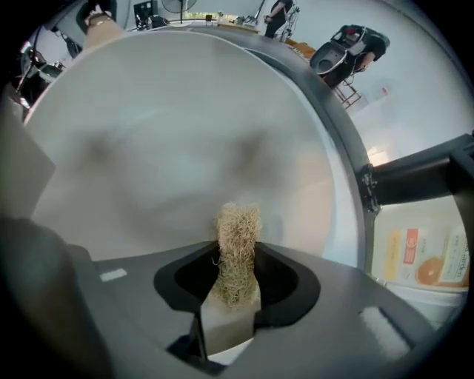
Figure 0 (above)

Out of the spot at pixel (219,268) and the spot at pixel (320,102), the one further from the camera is the spot at pixel (320,102).
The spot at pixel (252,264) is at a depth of 0.09 metres.
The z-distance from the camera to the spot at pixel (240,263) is 0.09 metres.
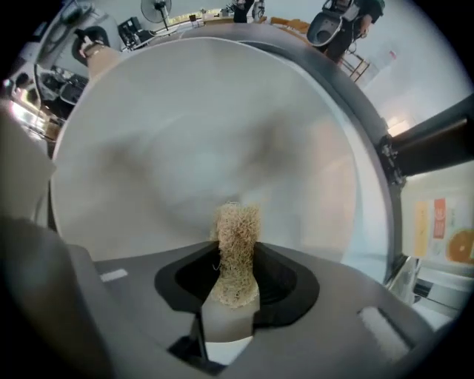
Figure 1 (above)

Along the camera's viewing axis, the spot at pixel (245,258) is 0.10 metres out.
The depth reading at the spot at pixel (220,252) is 0.09 metres.
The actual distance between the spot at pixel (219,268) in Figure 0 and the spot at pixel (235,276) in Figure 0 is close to 0.02 metres.
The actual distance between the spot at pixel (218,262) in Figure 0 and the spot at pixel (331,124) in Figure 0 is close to 0.23 metres.
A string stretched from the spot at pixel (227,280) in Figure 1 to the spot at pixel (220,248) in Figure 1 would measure 0.04 metres.
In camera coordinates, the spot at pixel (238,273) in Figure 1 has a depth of 0.09 metres.
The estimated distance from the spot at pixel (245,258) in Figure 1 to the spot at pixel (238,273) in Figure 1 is 0.02 metres.
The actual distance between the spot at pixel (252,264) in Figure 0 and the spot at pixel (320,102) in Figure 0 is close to 0.24 metres.
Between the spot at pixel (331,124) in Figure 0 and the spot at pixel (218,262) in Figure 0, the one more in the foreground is the spot at pixel (218,262) in Figure 0.
